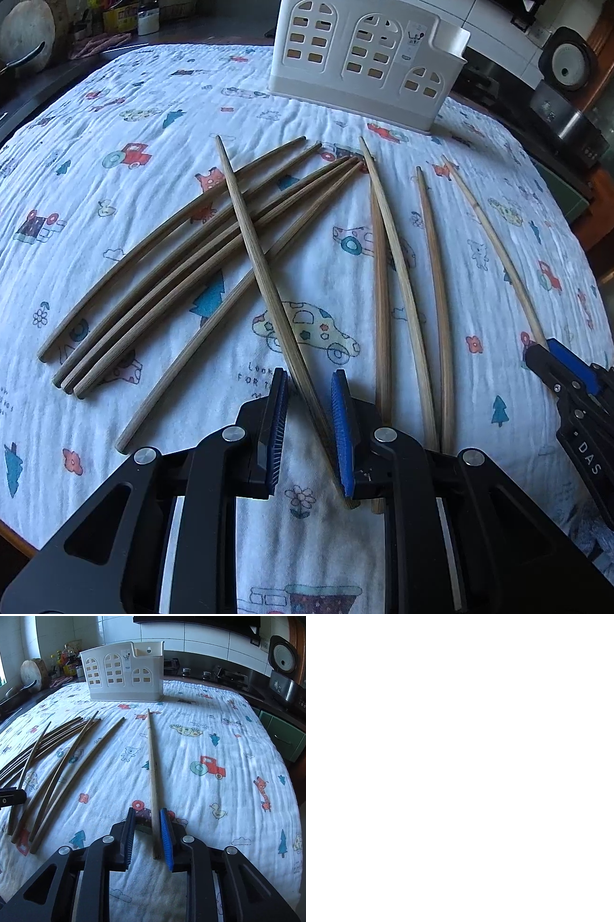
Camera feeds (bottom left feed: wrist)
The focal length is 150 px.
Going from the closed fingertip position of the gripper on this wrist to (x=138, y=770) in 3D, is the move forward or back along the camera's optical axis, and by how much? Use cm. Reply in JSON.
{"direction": "forward", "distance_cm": 3.4}

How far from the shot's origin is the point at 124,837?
7.6cm

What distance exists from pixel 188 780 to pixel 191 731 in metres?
0.096

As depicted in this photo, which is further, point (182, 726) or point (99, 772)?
point (182, 726)

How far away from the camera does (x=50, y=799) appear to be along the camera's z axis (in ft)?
0.433

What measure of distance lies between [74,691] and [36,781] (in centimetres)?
44.9

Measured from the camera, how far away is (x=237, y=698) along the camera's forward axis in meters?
0.368

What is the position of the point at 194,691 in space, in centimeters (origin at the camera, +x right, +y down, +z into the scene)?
(12.0, -22.3, 36.4)

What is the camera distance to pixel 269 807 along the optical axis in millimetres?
124

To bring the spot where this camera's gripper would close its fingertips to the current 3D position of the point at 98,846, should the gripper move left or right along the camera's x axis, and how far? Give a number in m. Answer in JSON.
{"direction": "left", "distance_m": 0.024}

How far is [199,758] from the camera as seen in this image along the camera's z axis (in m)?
0.174

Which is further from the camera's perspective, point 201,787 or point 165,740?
point 165,740

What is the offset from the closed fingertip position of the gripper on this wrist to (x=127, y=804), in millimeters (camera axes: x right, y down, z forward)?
(-19, -9, 5)

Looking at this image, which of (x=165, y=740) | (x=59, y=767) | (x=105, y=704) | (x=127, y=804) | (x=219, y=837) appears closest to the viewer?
(x=219, y=837)

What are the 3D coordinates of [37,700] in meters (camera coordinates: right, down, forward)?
(-0.646, -0.401, 0.560)

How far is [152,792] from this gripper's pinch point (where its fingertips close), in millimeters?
24

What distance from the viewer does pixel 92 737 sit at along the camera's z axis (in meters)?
0.207

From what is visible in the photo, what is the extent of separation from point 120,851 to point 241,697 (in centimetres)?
53.2

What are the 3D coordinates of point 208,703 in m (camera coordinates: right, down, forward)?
(0.134, -0.158, 0.307)

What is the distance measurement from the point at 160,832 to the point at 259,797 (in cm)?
12.3

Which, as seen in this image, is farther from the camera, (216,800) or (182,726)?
(182,726)

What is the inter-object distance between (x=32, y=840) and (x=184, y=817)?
0.155 m

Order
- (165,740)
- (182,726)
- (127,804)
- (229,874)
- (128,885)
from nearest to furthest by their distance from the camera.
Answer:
1. (229,874)
2. (128,885)
3. (127,804)
4. (165,740)
5. (182,726)

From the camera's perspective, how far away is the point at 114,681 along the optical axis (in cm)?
27.3

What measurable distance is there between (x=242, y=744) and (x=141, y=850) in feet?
0.687

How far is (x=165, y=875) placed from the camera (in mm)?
90

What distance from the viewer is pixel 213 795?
0.138 m
